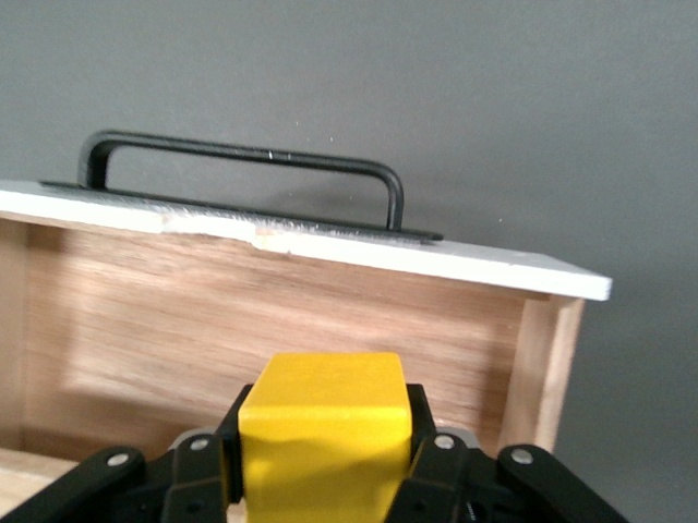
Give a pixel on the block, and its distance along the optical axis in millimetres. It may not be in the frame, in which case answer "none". (324, 436), 115 millimetres
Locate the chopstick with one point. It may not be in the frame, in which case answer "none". none
